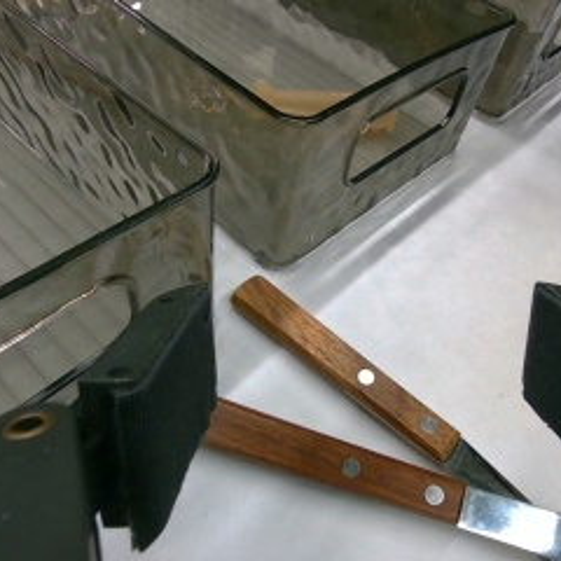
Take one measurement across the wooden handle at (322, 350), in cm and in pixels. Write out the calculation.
Real size ≈ 9.7 cm
Endpoints: (241, 287), (452, 451)
Apparent size = √((452 − 241)² + (451 − 287)²) = 267 px
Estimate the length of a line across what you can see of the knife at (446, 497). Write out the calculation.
Real size ≈ 1.3 cm
Endpoints: (439, 517), (453, 478)
Apparent size = √((453 − 439)² + (517 − 478)²) = 41 px
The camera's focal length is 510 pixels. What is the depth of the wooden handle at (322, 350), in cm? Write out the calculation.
Depth = focal length × real size / apparent size = 510 × 9.7 / 267 = 18.5 cm
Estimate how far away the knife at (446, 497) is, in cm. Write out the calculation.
Depth = focal length × real size / apparent size = 510 × 1.3 / 41 = 16.2 cm
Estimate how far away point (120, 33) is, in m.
0.20
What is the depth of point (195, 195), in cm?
13.3
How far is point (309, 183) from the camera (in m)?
0.18
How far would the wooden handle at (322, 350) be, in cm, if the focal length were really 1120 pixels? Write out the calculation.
Depth = focal length × real size / apparent size = 1120 × 9.7 / 267 = 40.7 cm
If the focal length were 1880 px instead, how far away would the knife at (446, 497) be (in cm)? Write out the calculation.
Depth = focal length × real size / apparent size = 1880 × 1.3 / 41 = 59.6 cm
